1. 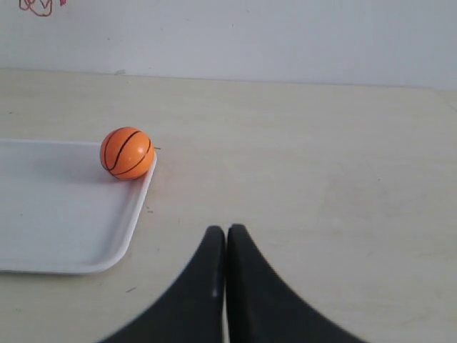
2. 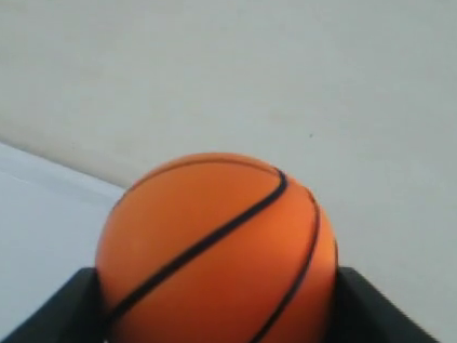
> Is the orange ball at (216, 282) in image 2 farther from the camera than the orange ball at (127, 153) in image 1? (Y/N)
N
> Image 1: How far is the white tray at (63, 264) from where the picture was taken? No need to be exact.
32 centimetres
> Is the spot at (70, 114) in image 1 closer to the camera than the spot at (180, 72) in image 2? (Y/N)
N
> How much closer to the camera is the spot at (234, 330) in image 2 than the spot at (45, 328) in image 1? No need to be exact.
18 centimetres
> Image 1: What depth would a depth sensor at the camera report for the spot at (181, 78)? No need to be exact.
68 centimetres
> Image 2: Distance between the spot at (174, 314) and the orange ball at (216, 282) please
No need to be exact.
1 centimetre
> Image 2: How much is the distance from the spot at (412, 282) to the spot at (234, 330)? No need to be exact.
25 centimetres
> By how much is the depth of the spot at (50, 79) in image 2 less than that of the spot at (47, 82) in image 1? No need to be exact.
31 centimetres
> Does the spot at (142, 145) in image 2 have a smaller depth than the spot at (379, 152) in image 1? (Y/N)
Y
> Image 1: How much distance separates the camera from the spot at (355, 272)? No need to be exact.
32 centimetres
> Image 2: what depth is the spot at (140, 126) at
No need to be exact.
33 centimetres
